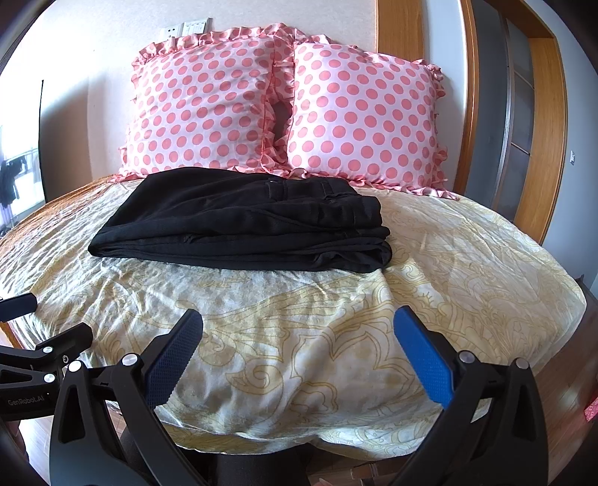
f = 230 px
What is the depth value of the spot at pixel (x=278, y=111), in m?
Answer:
Around 0.544 m
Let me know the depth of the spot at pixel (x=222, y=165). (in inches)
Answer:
Around 19.4 in
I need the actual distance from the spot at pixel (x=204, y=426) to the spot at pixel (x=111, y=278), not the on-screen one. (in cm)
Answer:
Around 15.0 cm
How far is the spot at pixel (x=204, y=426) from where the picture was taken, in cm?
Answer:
Around 9.3 cm
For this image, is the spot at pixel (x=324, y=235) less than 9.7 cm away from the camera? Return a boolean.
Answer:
False
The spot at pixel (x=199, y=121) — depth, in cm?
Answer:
Around 46.1 cm
